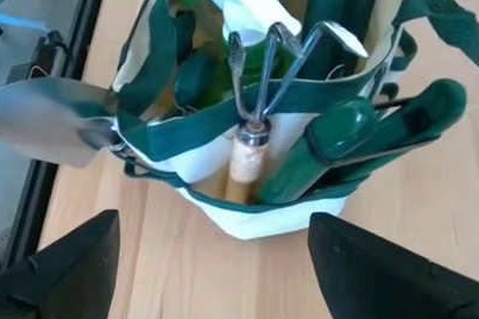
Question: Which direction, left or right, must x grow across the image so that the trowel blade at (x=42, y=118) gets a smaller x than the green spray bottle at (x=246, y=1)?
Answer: right

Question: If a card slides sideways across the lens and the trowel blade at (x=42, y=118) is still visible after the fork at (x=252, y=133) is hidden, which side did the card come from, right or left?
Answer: right

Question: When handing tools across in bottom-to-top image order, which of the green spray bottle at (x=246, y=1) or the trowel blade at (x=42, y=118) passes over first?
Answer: the trowel blade

